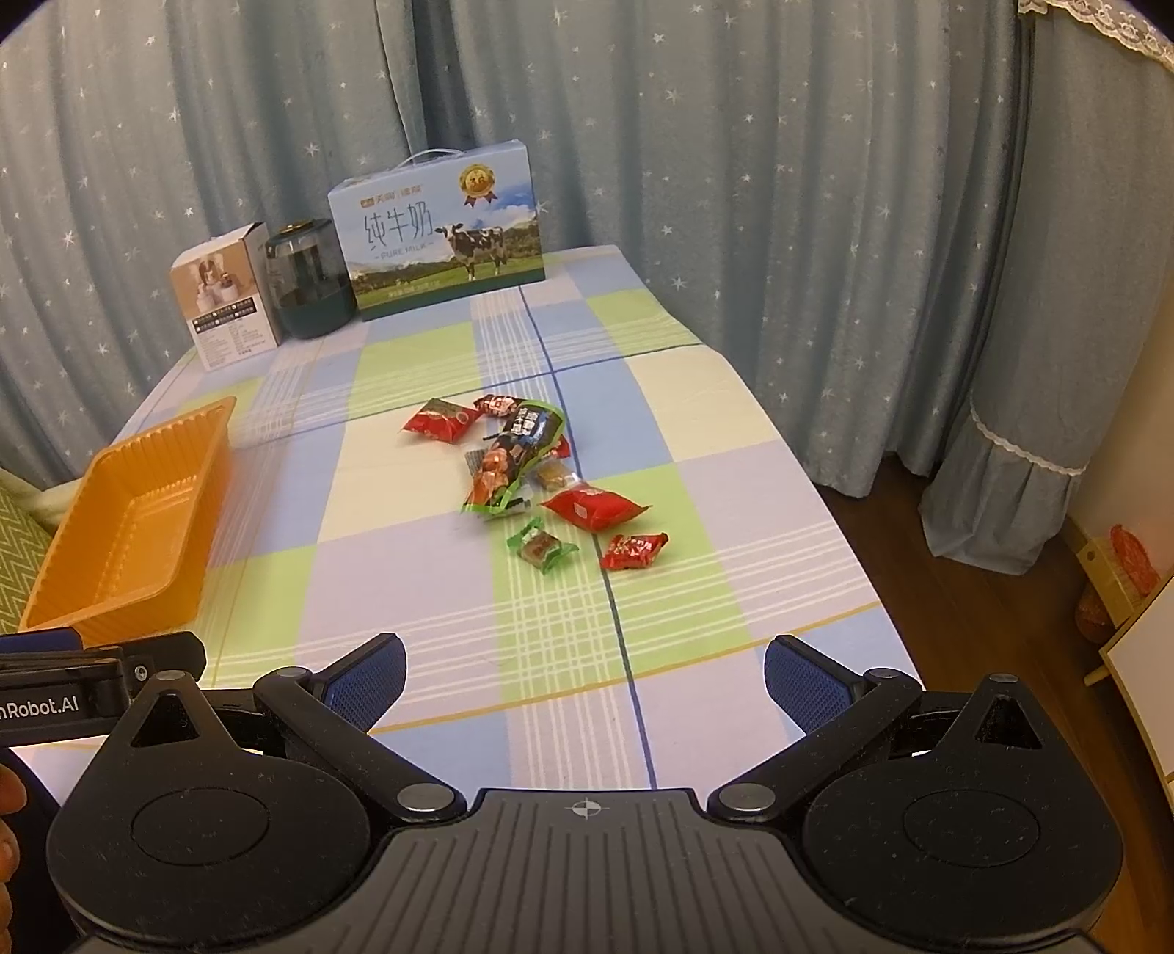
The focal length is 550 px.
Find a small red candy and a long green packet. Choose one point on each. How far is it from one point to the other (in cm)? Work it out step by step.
Small red candy: at (625, 551), depth ≈ 35.7 cm
Long green packet: at (532, 432), depth ≈ 42.4 cm
Gap in the image plane ≈ 11.0 cm
Depth gap = 42.4 - 35.7 = 6.7 cm
Distance = √(gap in the image plane² + depth gap²) = √(11.0² + 6.7²) = 12.9 cm
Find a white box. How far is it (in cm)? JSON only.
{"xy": [218, 279], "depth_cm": 61.5}
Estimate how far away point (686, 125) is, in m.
0.775
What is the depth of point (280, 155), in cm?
71.6
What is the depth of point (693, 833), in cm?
5.1
